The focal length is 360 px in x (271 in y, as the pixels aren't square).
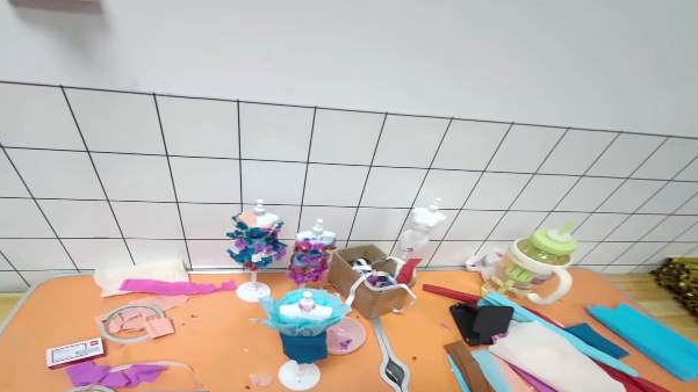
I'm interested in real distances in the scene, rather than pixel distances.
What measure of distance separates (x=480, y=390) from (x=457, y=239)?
385 millimetres

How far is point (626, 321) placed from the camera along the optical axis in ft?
2.339

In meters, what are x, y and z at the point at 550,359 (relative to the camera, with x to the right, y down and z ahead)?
(0.332, 0.354, 0.546)

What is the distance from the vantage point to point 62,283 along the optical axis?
1.883 ft

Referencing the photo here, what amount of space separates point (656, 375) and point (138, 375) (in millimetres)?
849

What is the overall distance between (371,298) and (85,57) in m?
0.579

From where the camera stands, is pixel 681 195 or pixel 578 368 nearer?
pixel 578 368

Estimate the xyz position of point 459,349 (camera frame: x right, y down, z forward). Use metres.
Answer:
(0.193, 0.348, 0.571)

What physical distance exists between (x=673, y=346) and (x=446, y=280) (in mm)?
444

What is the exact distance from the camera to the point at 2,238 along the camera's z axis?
56.0cm

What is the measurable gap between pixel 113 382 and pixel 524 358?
63.1 cm

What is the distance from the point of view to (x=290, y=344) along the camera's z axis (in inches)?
15.30

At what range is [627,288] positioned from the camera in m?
0.876

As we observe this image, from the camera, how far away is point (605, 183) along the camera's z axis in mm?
744

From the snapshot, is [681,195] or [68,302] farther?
[681,195]

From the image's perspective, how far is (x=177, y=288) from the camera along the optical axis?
615 millimetres

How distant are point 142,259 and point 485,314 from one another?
62.0cm

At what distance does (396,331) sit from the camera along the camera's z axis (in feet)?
1.975

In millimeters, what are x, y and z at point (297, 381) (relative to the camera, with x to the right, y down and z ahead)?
(-75, 359, 461)

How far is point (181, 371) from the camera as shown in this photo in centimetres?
44.8
